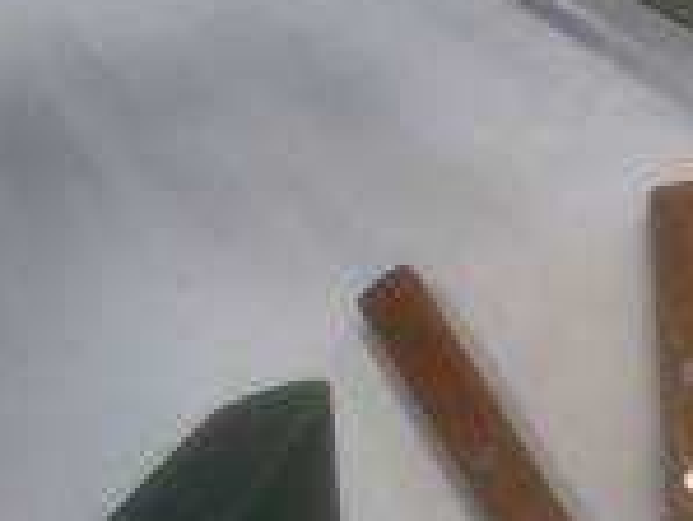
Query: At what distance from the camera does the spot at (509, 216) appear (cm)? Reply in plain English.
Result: Roughly 26.4 centimetres.
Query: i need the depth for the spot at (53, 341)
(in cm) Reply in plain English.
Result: The depth is 28.5 centimetres.
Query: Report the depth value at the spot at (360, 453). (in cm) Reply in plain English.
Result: Approximately 22.7 centimetres.
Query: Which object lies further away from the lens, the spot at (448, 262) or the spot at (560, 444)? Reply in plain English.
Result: The spot at (448, 262) is further away.
